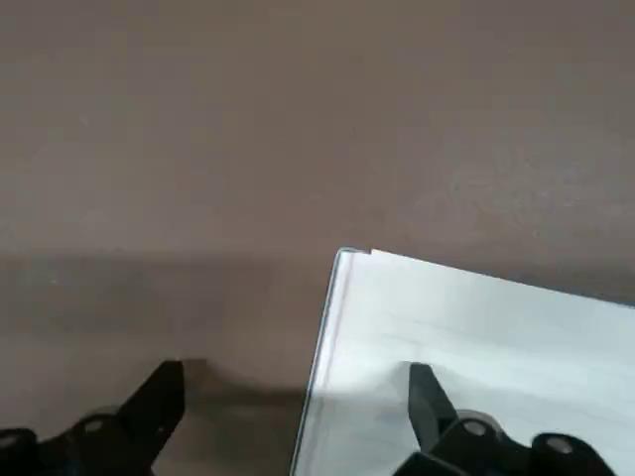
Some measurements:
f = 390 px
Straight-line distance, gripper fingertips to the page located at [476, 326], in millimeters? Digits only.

71

